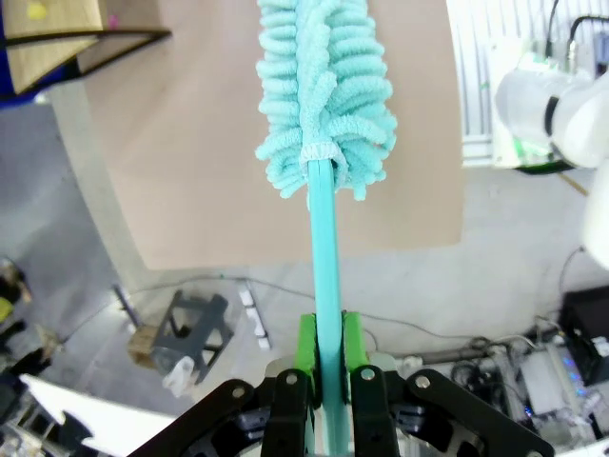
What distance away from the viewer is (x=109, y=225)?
1763 millimetres

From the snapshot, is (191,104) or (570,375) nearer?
(191,104)

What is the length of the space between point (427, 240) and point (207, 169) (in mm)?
372

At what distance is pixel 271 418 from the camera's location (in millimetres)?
86

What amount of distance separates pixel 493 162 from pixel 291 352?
1.705 metres

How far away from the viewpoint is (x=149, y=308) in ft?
6.710

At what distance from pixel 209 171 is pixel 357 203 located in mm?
239

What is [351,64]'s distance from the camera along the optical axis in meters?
0.125

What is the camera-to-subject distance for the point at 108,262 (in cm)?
191.6

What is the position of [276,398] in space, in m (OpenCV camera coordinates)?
(-0.010, 0.049, 0.095)

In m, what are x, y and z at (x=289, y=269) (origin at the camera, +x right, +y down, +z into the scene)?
(-0.094, 0.173, 1.706)

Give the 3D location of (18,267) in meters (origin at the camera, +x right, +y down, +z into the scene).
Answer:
(-2.414, 0.267, 2.137)

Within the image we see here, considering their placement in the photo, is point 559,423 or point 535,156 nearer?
point 535,156

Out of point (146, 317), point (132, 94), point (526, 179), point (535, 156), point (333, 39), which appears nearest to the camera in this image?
point (333, 39)

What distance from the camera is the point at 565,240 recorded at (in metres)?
1.361

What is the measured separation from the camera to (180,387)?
1.496 m

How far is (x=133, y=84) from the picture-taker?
18.65 inches

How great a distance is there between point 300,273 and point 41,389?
1.505m

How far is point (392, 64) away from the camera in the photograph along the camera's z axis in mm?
417

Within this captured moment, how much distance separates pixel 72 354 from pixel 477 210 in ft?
11.289

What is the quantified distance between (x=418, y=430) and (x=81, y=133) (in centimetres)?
196.5

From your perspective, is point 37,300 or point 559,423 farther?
point 37,300

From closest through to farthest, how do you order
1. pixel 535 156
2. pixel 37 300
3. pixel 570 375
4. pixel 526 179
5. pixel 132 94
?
pixel 132 94, pixel 535 156, pixel 526 179, pixel 570 375, pixel 37 300
